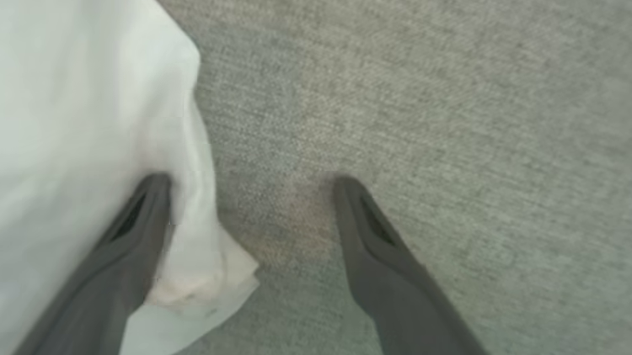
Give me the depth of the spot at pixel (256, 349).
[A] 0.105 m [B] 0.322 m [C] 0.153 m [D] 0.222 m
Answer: A
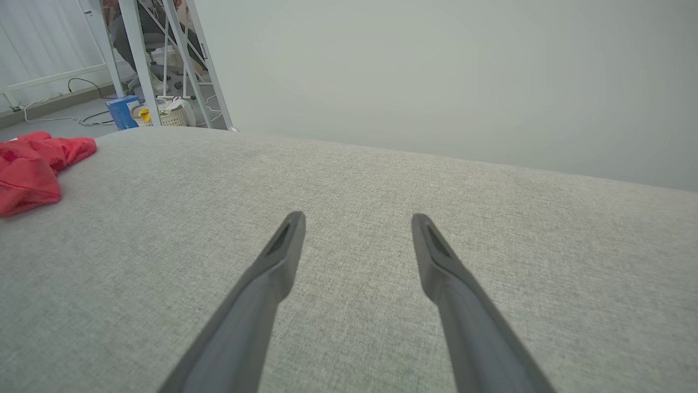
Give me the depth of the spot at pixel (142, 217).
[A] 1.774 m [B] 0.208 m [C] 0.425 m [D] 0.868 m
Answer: B
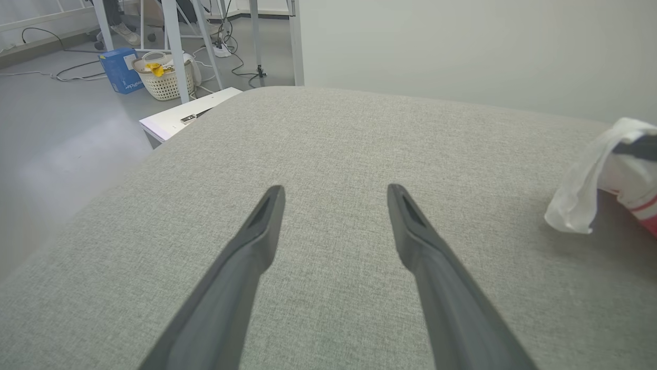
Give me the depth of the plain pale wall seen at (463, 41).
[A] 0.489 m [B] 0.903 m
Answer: A
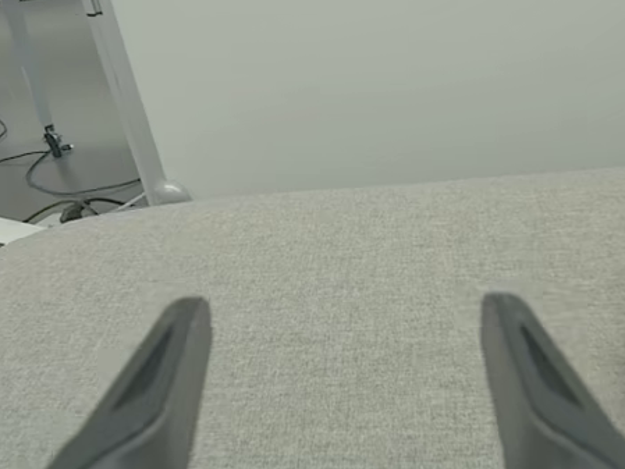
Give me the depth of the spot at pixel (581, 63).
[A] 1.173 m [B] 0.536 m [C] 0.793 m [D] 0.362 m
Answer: B
